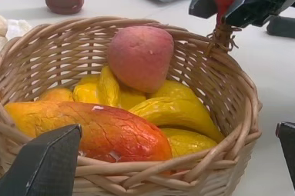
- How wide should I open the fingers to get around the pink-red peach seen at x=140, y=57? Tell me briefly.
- Approximately 6.0 centimeters.
